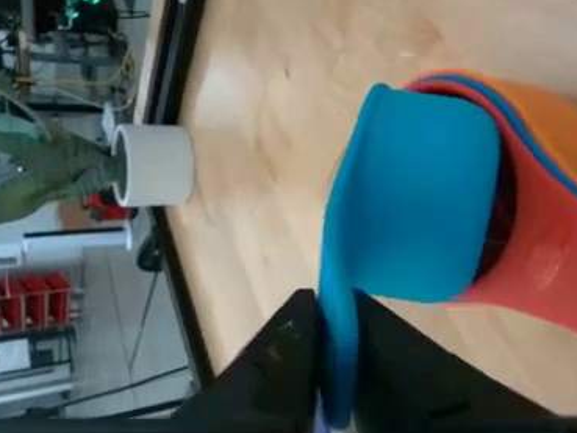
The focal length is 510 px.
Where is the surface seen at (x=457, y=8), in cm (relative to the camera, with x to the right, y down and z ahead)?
(8.0, -9.8, 24.1)

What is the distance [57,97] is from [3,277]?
69.52 inches

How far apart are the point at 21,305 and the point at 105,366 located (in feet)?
3.363

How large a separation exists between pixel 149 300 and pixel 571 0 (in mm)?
4096

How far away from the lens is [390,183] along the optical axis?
0.443 feet

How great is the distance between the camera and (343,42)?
323mm

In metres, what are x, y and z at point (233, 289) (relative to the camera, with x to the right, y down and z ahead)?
(-0.055, 0.074, 0.508)

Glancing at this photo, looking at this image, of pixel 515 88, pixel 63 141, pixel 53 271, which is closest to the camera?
pixel 515 88

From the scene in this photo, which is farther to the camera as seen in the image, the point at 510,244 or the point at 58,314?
the point at 58,314

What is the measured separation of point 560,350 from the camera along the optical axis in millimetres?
204

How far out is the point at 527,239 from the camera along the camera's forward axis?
15.1cm

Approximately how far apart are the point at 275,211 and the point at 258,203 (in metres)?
0.031

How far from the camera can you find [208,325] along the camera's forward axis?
22.86 inches

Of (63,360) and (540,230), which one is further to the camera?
(63,360)

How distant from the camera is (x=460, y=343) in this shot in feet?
0.824

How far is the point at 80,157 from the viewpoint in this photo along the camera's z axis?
546mm

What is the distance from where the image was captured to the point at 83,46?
424.0 cm
